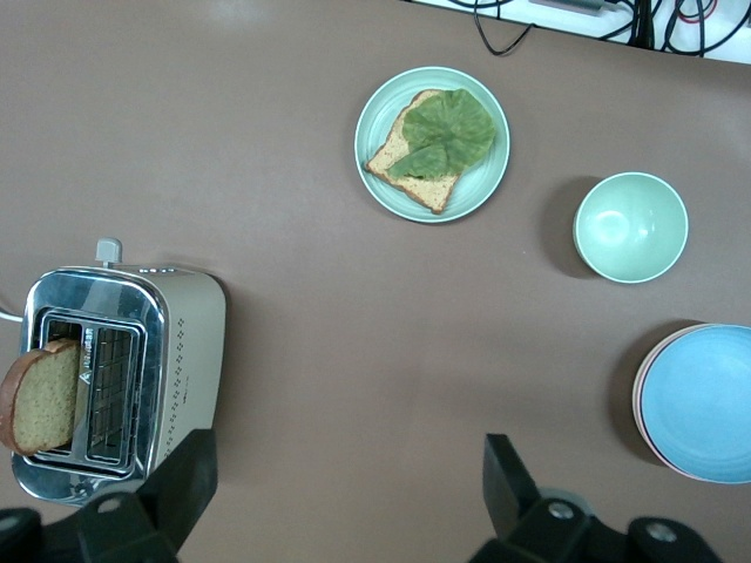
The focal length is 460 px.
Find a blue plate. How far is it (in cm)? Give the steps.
Position in the image: (697, 384)
Endpoints: (695, 331), (695, 476)
Apparent span = 476 - 331 = 145 px
True span: about 18.7 cm
Distance = focal length * true span / apparent span = 460 * 18.7 / 145 = 59.3 cm
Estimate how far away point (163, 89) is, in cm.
62.0
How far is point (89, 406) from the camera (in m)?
0.465
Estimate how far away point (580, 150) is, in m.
0.600
